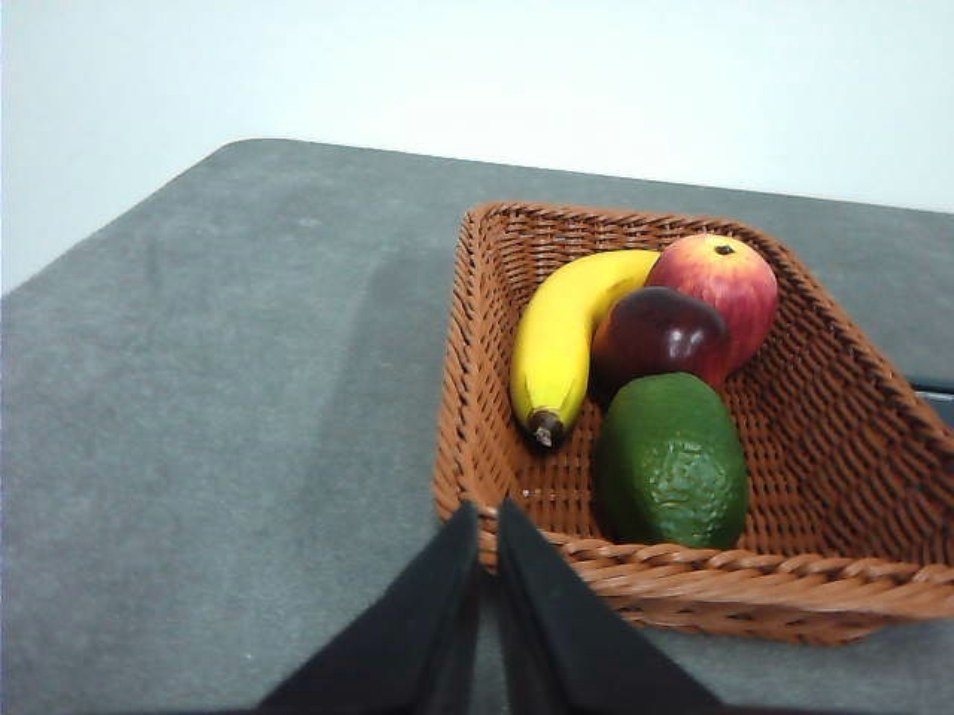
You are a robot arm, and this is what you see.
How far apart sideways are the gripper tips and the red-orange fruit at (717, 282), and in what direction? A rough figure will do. Right 4 inches.
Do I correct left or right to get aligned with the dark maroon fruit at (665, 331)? Right.
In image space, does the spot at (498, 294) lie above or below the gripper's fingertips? In the photo, the spot at (498, 294) is above the gripper's fingertips.
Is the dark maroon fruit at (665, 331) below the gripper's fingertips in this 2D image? No.
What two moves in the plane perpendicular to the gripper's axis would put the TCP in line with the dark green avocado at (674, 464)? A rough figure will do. Right 3 inches / down 2 inches.
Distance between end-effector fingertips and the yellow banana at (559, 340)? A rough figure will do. Approximately 8 inches.
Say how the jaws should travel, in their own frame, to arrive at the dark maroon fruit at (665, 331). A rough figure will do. Right 3 inches / down 1 inch / forward 7 inches.
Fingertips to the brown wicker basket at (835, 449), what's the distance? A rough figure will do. Approximately 9 inches.
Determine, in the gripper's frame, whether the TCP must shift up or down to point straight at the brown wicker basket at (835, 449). Down.
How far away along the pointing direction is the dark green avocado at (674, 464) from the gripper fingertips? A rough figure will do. Approximately 4 inches.
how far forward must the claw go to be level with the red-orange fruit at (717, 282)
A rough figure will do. Approximately 9 inches.
